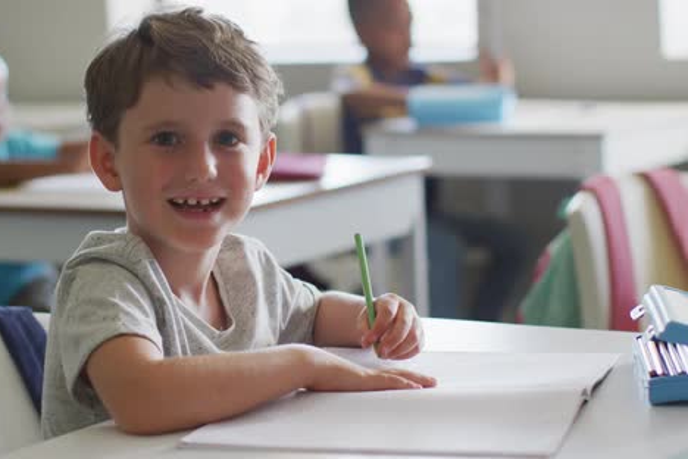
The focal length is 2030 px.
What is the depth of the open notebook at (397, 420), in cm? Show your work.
Edge pixels: (191, 431), (563, 439)
Physical span ≈ 28.2 cm
Apparent span = √((563 - 191)² + (439 - 431)²) = 372 px
Distance from the camera = focal length · physical span / apparent span = 2030 · 28.2 / 372 = 153.9 cm
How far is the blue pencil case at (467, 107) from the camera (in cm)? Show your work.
Edge pixels: (406, 104), (515, 101)
Physical span ≈ 25.0 cm
Apparent span = √((515 - 406)² + (104 - 101)²) = 109 px
Distance from the camera = focal length · physical span / apparent span = 2030 · 25.0 / 109 = 465.6 cm
